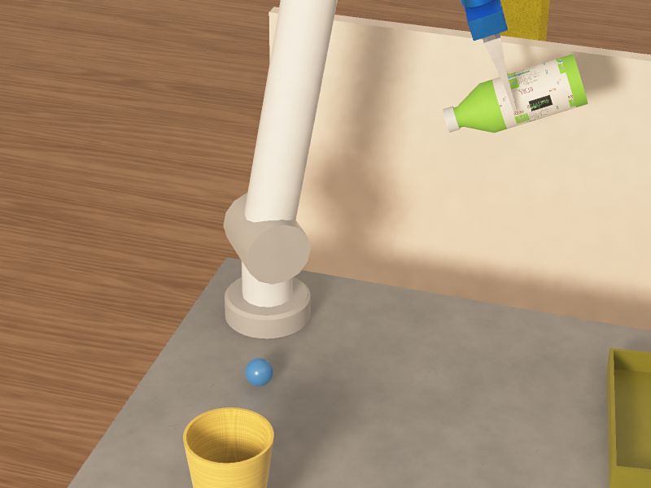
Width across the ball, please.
About 3 cm.
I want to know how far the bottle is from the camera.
Approximately 174 cm.
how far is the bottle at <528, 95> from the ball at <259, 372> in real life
Approximately 46 cm.
